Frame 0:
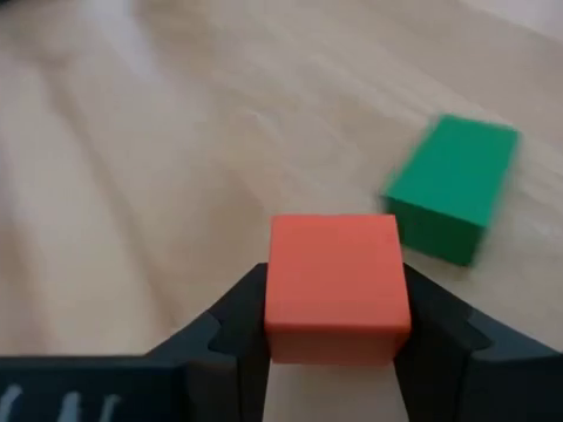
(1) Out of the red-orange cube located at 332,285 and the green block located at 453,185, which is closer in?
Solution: the red-orange cube
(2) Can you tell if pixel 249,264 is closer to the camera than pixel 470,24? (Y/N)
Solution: Y
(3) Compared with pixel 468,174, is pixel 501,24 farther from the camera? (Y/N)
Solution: Y
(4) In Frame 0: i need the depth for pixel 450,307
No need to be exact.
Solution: around 75 mm
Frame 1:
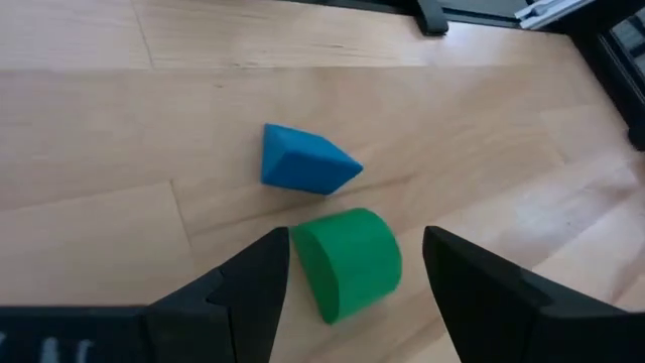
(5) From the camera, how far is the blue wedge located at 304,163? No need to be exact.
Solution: around 113 mm
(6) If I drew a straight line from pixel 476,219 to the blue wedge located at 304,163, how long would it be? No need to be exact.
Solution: around 113 mm
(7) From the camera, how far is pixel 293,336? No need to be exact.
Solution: around 110 mm
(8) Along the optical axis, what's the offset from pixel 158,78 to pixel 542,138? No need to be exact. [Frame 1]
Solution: around 123 mm
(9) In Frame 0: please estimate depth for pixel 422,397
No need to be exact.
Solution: around 74 mm
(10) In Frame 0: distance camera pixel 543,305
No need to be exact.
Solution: around 107 mm
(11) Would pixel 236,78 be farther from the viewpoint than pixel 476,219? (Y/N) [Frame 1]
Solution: N
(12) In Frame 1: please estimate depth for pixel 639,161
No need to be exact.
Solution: around 327 mm
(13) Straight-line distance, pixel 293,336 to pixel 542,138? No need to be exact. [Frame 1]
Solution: around 241 mm
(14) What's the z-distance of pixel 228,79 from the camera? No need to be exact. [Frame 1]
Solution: around 138 mm
